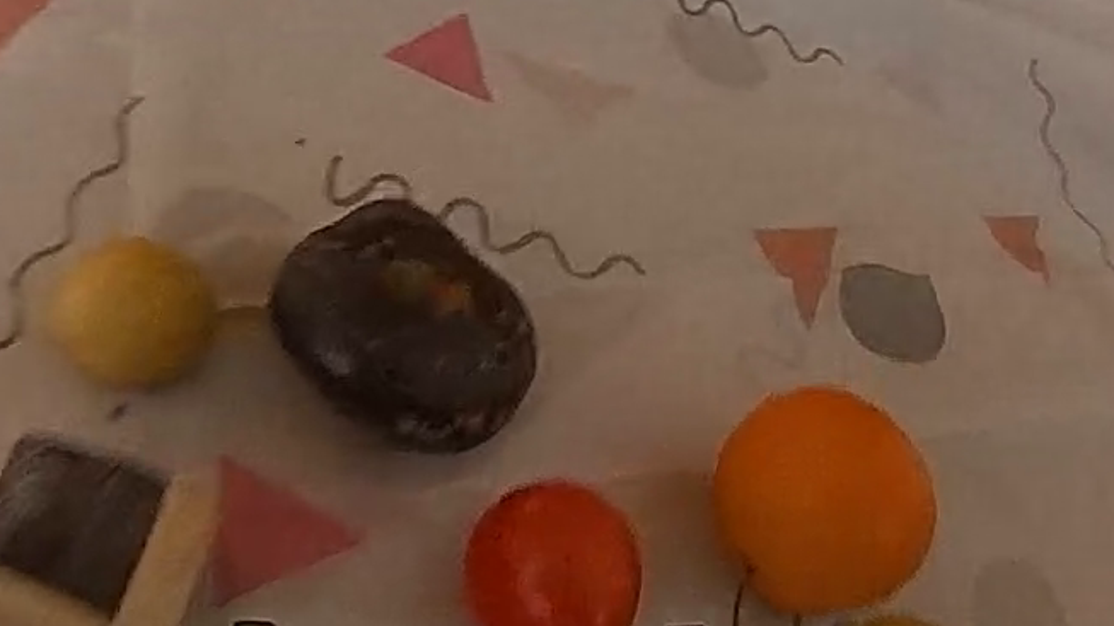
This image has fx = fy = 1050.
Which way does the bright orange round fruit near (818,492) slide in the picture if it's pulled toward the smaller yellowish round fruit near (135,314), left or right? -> Left.
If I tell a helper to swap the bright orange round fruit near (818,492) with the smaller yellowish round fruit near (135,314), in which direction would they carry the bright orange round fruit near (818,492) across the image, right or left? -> Left.
